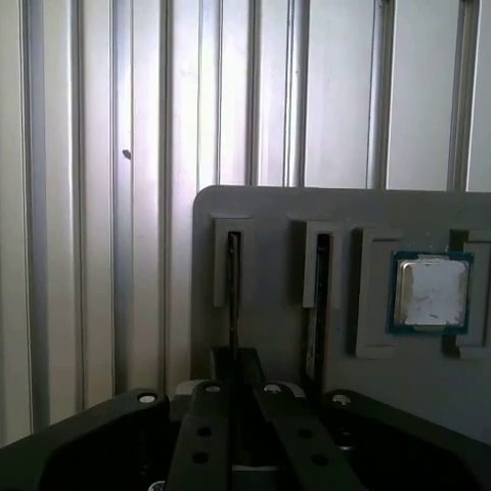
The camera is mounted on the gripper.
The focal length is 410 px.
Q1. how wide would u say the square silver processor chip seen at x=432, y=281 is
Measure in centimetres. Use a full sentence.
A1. The breadth of the square silver processor chip seen at x=432, y=281 is about 3.2 centimetres.

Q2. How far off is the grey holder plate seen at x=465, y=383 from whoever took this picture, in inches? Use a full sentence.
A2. The distance from the camera to the grey holder plate seen at x=465, y=383 is 7.5 inches.

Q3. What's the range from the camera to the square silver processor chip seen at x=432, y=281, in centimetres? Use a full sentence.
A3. In camera coordinates, the square silver processor chip seen at x=432, y=281 has a depth of 17.4 centimetres.

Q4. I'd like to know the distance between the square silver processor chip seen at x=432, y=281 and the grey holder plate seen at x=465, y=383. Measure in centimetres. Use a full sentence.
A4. Measured in 3D, the distance from the square silver processor chip seen at x=432, y=281 to the grey holder plate seen at x=465, y=383 is 5.9 centimetres.

